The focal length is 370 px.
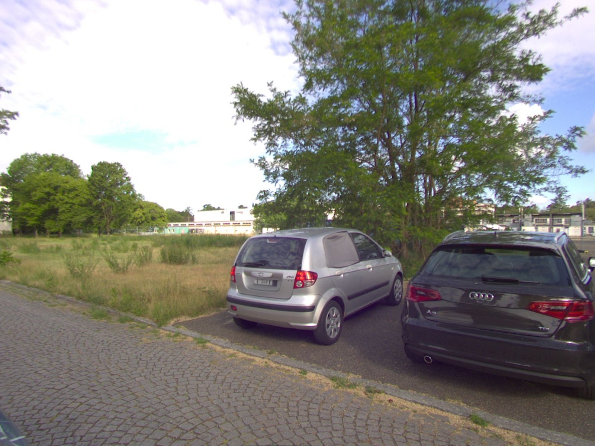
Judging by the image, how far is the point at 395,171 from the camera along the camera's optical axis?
11950 millimetres

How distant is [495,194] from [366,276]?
8097 millimetres

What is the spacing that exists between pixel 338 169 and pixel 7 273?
36.9 feet

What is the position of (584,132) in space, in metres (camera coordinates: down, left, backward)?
(-2.21, -7.17, -9.62)

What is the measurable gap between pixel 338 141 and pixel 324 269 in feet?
17.7

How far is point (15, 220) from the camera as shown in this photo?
71957 mm

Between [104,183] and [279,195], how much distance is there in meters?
49.4

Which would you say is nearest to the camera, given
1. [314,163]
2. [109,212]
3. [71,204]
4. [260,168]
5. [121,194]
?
[314,163]

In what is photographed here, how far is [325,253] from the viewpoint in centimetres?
489

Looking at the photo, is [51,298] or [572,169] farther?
[572,169]

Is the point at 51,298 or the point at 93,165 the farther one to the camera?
the point at 93,165

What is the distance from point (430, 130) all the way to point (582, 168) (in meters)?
7.59

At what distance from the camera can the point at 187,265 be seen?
14722 mm

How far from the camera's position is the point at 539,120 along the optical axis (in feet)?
27.1

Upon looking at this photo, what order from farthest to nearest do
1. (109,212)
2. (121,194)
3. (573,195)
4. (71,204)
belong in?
(71,204) → (121,194) → (109,212) → (573,195)

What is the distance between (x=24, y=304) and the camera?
7.53m

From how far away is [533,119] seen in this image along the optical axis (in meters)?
8.47

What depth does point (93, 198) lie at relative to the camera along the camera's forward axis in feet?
170

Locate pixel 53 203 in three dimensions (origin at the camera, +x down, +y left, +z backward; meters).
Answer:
(-3.13, 39.57, -58.47)

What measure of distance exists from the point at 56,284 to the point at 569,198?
16.6 metres

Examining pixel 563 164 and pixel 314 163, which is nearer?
pixel 314 163

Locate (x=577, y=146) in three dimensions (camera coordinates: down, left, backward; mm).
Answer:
(-1889, -7116, -9772)

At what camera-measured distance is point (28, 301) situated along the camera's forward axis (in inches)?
315
